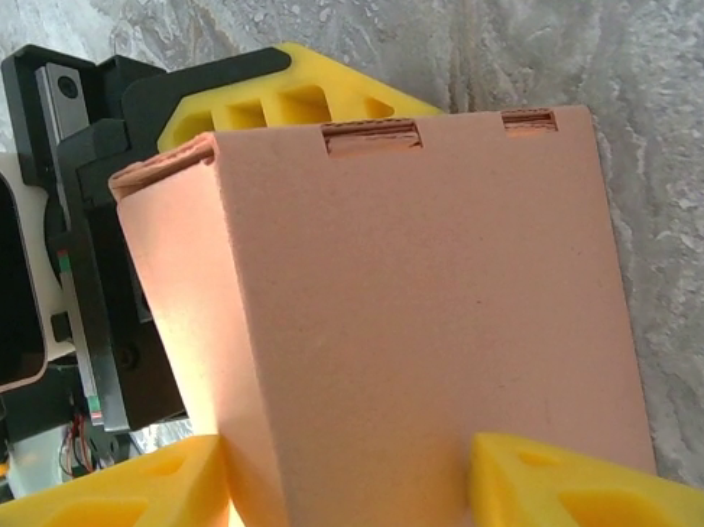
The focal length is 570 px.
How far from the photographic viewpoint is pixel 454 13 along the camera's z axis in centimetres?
15.3

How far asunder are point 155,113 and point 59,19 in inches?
12.26

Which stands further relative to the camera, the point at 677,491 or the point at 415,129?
the point at 415,129

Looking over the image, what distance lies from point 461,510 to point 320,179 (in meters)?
0.057

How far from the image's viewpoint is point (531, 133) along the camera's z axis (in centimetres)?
11.5

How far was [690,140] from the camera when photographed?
120mm

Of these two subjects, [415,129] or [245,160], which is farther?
[415,129]

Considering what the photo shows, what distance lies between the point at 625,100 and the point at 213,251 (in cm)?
10.2

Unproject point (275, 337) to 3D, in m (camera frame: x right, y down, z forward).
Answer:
(-0.010, 0.010, 0.076)

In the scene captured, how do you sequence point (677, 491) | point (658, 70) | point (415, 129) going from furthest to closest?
point (658, 70) → point (415, 129) → point (677, 491)

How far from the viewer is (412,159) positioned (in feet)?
0.307

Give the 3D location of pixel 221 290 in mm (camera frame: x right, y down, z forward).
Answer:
(-18, 4, 77)

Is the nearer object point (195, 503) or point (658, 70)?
point (195, 503)

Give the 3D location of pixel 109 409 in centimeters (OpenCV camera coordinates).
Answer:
(-5.6, 3.3, 12.9)

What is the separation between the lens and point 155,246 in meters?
0.091

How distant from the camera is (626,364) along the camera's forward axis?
0.434 ft

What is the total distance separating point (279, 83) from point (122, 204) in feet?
0.148

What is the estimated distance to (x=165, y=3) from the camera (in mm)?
263

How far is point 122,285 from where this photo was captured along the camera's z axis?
13.2cm

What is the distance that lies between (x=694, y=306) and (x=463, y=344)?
0.066 meters

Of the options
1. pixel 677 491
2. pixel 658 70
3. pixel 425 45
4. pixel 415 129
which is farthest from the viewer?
pixel 425 45

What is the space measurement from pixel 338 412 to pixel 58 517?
37mm

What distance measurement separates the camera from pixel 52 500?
0.071 m
